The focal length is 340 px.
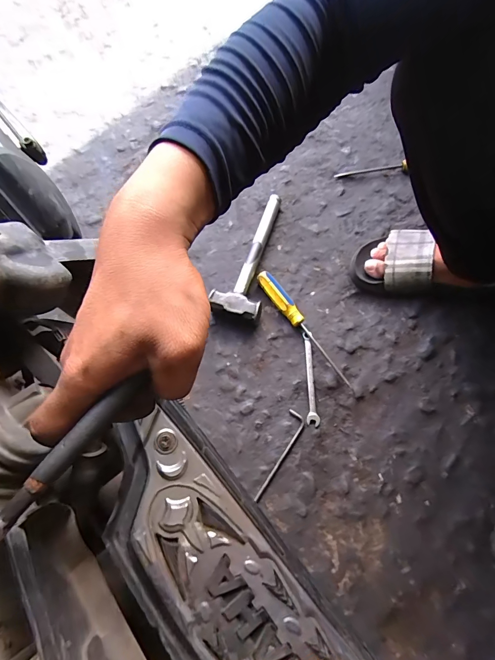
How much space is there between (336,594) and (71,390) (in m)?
0.51

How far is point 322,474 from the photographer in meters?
0.54

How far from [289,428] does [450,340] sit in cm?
31.6

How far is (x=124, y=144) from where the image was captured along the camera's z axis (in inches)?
30.47

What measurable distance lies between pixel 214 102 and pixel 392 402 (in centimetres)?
51.3

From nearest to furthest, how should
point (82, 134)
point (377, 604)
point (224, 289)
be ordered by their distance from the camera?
point (377, 604)
point (224, 289)
point (82, 134)

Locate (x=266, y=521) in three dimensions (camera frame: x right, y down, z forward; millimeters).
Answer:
(16, 160, 284)

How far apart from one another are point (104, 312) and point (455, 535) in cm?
58.6

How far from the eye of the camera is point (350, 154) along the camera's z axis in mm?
710

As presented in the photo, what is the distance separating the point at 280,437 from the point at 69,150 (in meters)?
0.76

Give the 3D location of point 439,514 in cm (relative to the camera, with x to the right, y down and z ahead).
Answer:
(28.5, 27.4, 50.6)

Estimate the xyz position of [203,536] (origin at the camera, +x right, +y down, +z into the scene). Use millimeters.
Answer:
(-35, 165, 272)

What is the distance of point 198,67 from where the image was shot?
2.866 feet

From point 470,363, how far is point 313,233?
35.7 centimetres

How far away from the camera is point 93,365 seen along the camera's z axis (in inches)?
6.66

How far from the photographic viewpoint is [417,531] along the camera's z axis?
19.80 inches

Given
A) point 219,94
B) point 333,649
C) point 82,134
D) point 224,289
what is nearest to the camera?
point 219,94

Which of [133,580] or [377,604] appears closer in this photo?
[133,580]

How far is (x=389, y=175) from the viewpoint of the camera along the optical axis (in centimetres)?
69.4

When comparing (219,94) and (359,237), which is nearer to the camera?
(219,94)

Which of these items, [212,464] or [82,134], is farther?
[82,134]

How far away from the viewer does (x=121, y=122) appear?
0.79 meters

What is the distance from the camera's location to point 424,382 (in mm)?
571
